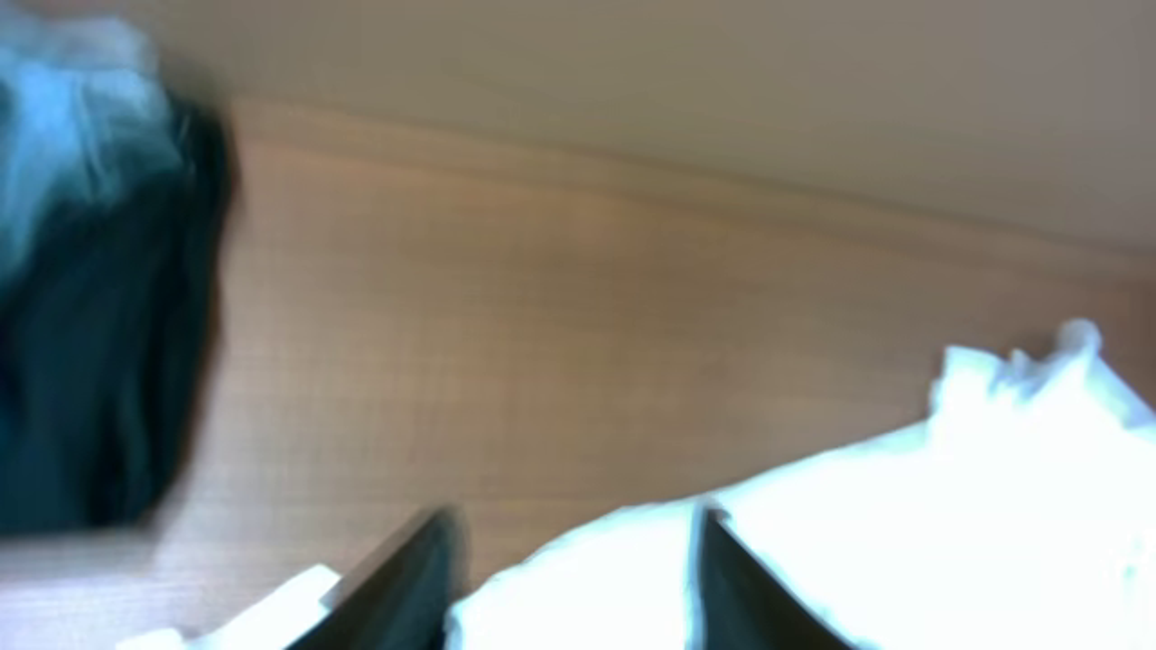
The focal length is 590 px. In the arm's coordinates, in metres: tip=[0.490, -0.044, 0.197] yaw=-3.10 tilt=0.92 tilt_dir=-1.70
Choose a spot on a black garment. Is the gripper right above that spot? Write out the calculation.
Black garment: at (105, 291)
Going straight down, the gripper lands at: (478, 579)
Error right in the image ≈ -0.175 m
Error up in the image ≈ 0.112 m
Image right, in the arm's axes = (cos(yaw), sin(yaw)) = (cos(-3.10), sin(-3.10)) = (-0.999, -0.042)
Image up, in the arm's axes = (-sin(yaw), cos(yaw)) = (0.042, -0.999)
Move = error right · image right + error up · image up = -0.175 · (-0.999, -0.042) + 0.112 · (0.042, -0.999) = (0.180, -0.105) m
Goal = tip + move = (0.490, -0.044) + (0.180, -0.105) = (0.670, -0.149) m
Length of the move = √(0.180² + (-0.105)²) = 0.208 m
Lined up (within 0.02 m)? 0.208 ≥ 0.02, so no
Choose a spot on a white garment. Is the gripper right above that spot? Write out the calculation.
White garment: at (958, 533)
Going straight down, the gripper lands at: (478, 579)
Error right in the image ≈ 0.285 m
Error up in the image ≈ 0.029 m
Image right, in the arm's axes = (cos(yaw), sin(yaw)) = (cos(-3.10), sin(-3.10)) = (-0.999, -0.042)
Image up, in the arm's axes = (-sin(yaw), cos(yaw)) = (0.042, -0.999)
Move = error right · image right + error up · image up = 0.285 · (-0.999, -0.042) + 0.029 · (0.042, -0.999) = (-0.283, -0.041) m
Goal = tip + move = (0.490, -0.044) + (-0.283, -0.041) = (0.207, -0.085) m
Length of the move = √((-0.283)² + (-0.041)²) = 0.286 m
Lined up (within 0.02 m)? 0.286 ≥ 0.02, so no
